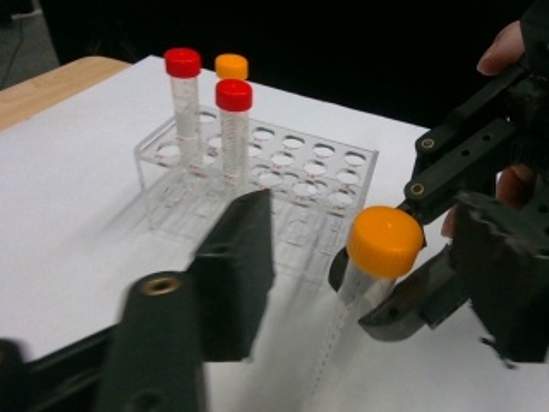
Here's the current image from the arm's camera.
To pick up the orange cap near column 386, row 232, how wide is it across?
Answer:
2.0 cm
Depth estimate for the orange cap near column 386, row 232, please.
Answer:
10.5 cm
